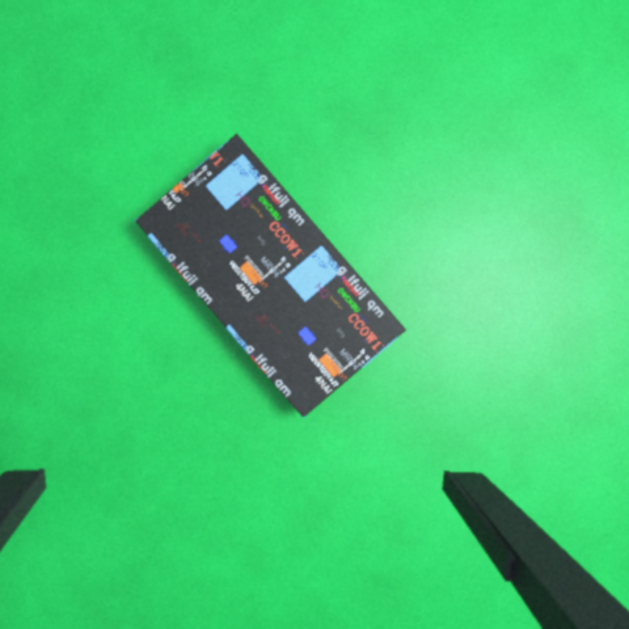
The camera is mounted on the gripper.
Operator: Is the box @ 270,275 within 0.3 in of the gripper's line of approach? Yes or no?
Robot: no
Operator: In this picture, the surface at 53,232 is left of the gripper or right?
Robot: left
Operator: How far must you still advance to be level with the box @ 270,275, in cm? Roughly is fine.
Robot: about 25 cm
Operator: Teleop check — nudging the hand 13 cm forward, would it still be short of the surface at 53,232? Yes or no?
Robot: yes
